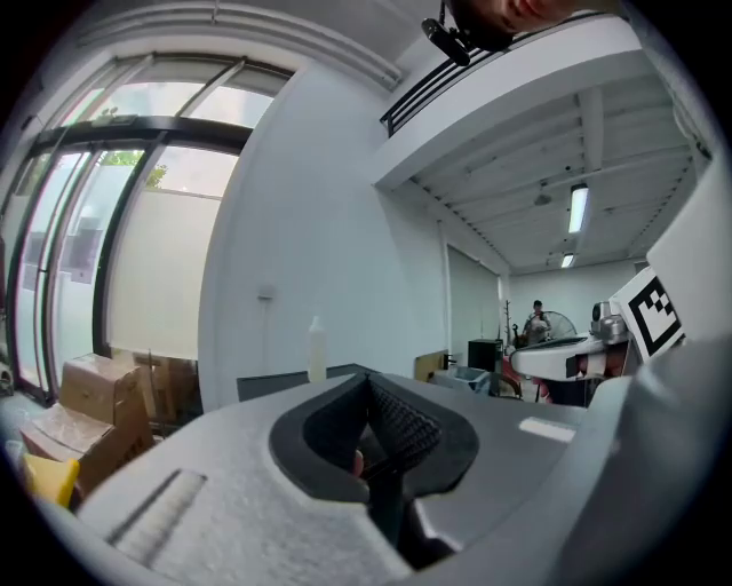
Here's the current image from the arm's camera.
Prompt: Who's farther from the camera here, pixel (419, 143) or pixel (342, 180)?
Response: pixel (342, 180)

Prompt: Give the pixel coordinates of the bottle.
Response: (316, 350)

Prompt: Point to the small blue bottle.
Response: not in view

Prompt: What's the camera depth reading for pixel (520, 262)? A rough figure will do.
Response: ~3.92 m

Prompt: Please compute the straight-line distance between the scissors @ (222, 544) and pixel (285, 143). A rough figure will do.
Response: not in frame

